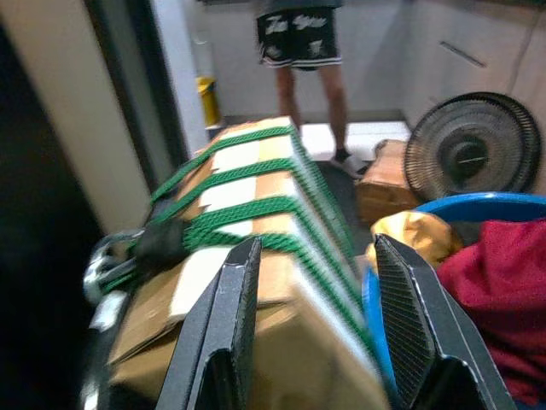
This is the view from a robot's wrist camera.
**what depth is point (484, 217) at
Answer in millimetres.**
393mm

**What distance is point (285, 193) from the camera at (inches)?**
9.7in

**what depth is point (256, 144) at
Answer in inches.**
12.5in

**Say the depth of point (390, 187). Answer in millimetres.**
1115mm

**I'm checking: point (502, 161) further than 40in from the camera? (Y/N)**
N

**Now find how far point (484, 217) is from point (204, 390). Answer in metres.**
0.414m

